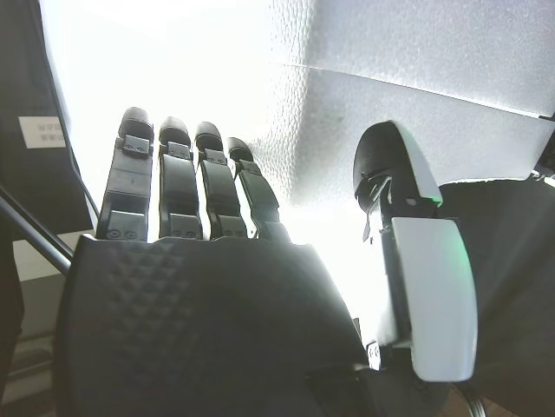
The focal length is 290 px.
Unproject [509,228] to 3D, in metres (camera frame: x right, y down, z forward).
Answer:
(0.621, -0.003, 0.789)

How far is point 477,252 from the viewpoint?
0.85 meters

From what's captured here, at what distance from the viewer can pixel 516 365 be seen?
2.913 ft

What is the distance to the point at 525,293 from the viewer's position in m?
0.82

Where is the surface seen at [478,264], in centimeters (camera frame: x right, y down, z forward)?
(57.7, 10.7, 85.8)

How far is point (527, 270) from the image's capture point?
2.620 ft

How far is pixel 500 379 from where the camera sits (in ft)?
3.02

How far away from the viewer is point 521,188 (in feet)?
2.46

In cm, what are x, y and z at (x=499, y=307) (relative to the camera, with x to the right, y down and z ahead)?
(65.4, 24.3, 87.1)

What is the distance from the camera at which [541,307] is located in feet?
2.65

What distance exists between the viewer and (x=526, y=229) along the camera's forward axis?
0.77m

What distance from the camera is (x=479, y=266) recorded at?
85.8 cm
